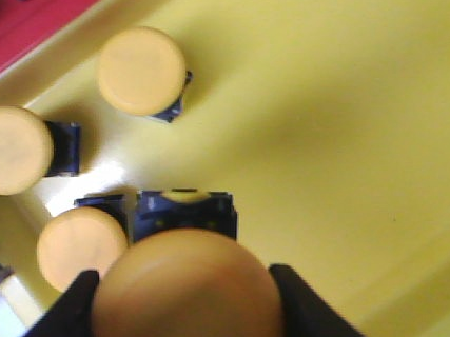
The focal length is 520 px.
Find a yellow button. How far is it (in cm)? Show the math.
Location: (141, 62)
Edge pixels: (142, 26), (142, 115)
Size in pixels = 115 - 26 = 89 px
Real size ≈ 3.7 cm
Distance = focal length × real size / size in pixels = 520 × 3.7 / 89 = 21.6 cm
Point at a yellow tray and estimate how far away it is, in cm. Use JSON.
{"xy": [355, 92], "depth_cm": 29.4}
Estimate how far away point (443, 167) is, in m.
0.296
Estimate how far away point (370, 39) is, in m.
0.293
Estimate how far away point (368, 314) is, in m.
0.296
